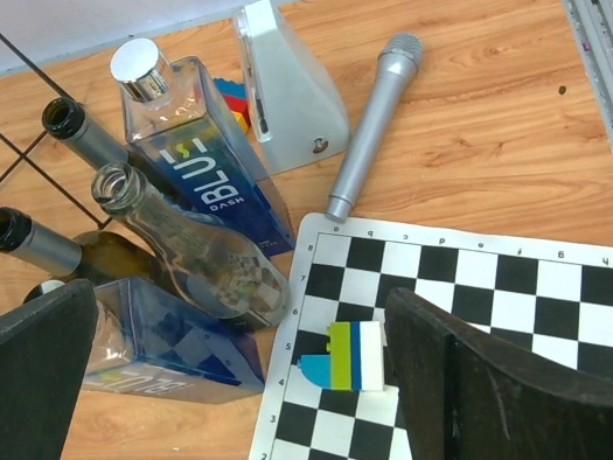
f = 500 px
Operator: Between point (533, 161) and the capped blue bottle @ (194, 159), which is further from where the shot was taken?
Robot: point (533, 161)
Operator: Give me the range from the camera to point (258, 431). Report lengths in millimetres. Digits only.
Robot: 502
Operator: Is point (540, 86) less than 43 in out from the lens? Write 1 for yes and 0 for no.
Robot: 1
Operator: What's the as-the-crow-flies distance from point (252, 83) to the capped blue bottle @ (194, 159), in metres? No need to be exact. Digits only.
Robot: 0.16
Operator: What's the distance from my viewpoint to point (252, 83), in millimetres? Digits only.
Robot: 488
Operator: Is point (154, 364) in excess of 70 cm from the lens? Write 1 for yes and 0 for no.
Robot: 0
